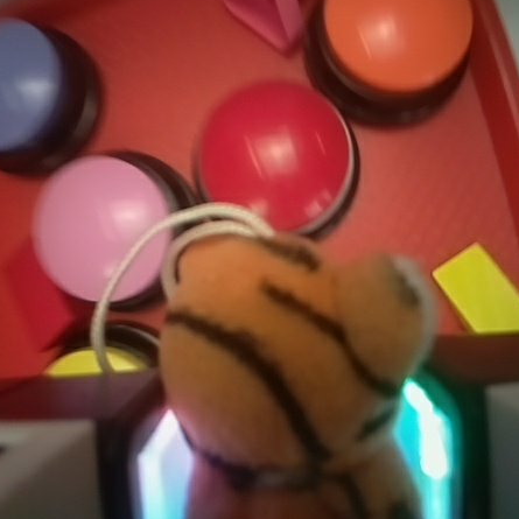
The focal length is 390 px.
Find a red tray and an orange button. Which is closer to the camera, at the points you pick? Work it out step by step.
Red tray: pixel (454, 180), depth ≈ 20.7 cm
Orange button: pixel (397, 26), depth ≈ 16.9 cm
Compare the depths: 16.9 < 20.7
Closer to the camera: orange button
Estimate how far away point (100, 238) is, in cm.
18.2
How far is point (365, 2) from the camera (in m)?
0.169
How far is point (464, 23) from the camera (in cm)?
17.1
